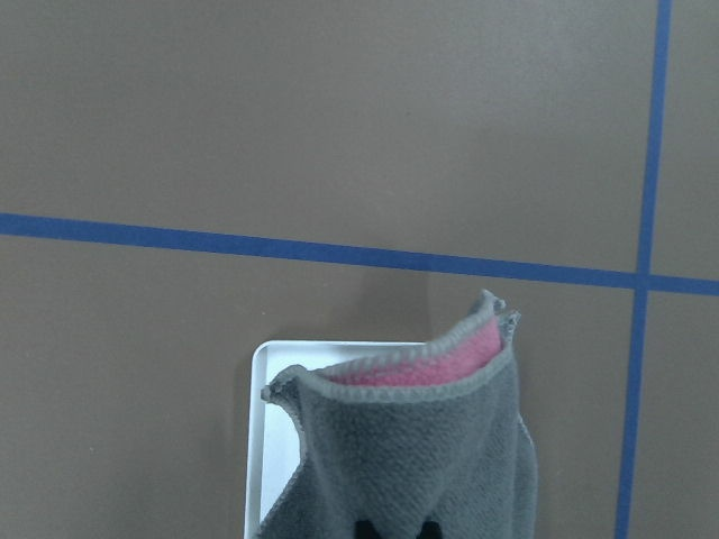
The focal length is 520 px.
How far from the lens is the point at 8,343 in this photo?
24.7 centimetres

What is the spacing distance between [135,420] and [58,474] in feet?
0.140

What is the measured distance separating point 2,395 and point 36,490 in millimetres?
49

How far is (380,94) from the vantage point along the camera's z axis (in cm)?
28.9

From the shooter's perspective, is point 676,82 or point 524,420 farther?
point 676,82

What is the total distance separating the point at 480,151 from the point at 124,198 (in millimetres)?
195

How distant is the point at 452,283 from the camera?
0.985ft

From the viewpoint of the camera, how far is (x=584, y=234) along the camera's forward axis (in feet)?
1.051

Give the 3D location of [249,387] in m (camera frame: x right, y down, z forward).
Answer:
(-0.058, 0.060, 0.273)

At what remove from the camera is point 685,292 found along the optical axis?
1.112 feet

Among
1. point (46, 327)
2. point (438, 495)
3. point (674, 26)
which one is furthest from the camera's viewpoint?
point (674, 26)

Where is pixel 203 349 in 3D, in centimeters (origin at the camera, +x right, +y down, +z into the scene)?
(-8.0, 4.0, 26.8)

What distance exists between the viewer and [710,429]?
1.134 ft

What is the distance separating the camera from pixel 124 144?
25.8cm

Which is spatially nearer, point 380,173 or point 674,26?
point 380,173

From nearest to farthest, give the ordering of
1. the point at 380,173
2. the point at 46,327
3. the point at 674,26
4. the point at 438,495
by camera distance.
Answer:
the point at 438,495
the point at 46,327
the point at 380,173
the point at 674,26

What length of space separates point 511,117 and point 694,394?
0.219 m

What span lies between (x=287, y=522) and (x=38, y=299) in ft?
0.557

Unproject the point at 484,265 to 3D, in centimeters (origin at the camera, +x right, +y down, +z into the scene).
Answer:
(7.3, -0.4, 30.5)

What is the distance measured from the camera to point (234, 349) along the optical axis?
0.272m

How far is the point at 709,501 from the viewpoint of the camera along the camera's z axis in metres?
0.347

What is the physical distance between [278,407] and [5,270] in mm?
147

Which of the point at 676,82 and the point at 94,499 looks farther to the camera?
the point at 676,82
